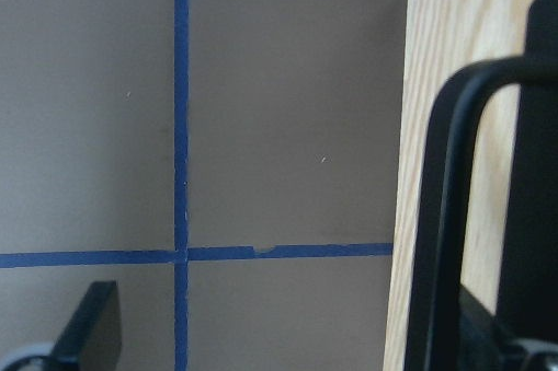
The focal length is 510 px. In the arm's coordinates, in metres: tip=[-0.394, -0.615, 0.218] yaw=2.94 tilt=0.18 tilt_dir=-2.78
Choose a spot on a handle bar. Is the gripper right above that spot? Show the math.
Handle bar: pixel (441, 238)
Where the gripper would land: (212, 191)
Gap right in the image ≈ 0.031 m
Gap up in the image ≈ 0.027 m, ignoring height (the point only appears below the landing spot because of the viewpoint)
Image right, in the arm's axes = (cos(yaw), sin(yaw)) = (cos(2.94), sin(2.94)) = (-0.980, 0.200)
Image up, in the arm's axes = (-sin(yaw), cos(yaw)) = (-0.200, -0.980)
Move = gap right * image right + gap up * image up = 0.031 * (-0.980, 0.200) + 0.027 * (-0.200, -0.980) = (-0.036, -0.020) m
Target = tip + move = (-0.394, -0.615) + (-0.036, -0.020) = (-0.430, -0.635) m
Distance to move = sqrt((-0.036)^2 + (-0.020)^2) = 0.041 m
Lined up (within 0.02 m)? 0.041 >= 0.02, so no
